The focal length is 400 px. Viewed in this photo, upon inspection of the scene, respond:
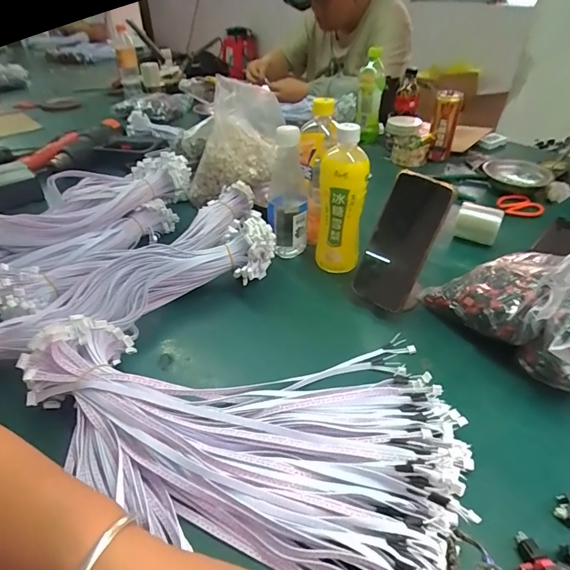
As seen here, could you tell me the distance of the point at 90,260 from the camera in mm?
544

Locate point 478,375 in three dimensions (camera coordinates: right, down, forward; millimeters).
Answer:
(214, 100, 441)

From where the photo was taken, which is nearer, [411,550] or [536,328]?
[411,550]

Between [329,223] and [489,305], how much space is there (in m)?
0.224

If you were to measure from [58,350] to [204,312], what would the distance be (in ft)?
0.622

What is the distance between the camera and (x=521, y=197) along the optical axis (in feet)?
2.506

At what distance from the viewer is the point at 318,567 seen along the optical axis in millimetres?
286

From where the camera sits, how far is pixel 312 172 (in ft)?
1.931

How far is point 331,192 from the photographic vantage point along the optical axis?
1.696 feet

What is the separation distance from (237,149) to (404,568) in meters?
0.655

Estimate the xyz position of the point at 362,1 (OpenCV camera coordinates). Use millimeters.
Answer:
(226, -823, 1160)

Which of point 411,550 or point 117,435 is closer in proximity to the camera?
point 411,550

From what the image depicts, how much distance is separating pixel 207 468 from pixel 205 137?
63.2cm

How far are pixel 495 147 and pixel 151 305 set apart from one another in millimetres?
902

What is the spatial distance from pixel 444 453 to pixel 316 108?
1.403 feet

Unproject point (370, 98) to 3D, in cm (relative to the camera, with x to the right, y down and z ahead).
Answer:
(20.3, -44.4, 95.0)

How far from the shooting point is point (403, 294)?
0.495 m

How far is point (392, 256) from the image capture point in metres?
0.502

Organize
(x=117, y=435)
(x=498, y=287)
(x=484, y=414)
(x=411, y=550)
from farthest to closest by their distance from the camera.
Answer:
(x=498, y=287), (x=484, y=414), (x=117, y=435), (x=411, y=550)

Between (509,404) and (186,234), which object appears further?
(186,234)

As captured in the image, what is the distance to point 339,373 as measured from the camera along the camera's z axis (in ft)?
1.448

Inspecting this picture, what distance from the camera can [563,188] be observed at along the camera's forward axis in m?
0.759

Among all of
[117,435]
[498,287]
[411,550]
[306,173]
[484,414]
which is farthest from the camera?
[306,173]
